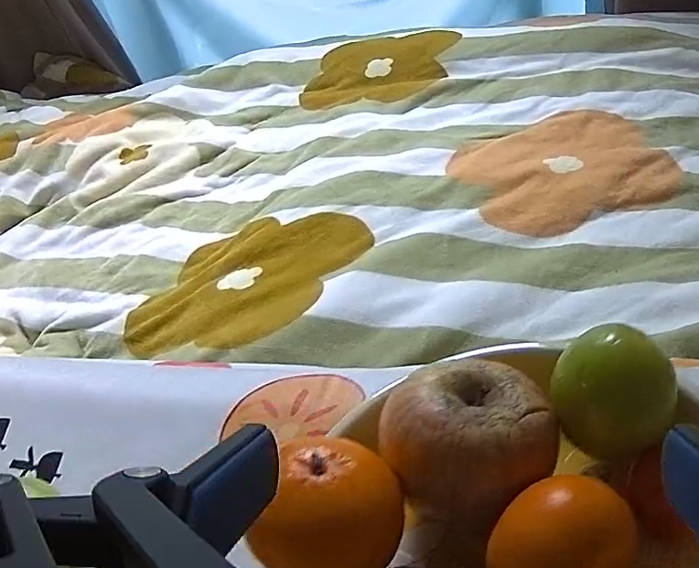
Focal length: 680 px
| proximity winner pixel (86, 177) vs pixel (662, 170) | pixel (662, 170) |
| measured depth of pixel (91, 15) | 158.8 centimetres |
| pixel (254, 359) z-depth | 65.3 centimetres |
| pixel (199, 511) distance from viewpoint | 10.4 centimetres |
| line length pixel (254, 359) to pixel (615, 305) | 34.8 centimetres |
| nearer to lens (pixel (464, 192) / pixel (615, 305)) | pixel (615, 305) |
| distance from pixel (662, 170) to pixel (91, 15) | 146.0 centimetres |
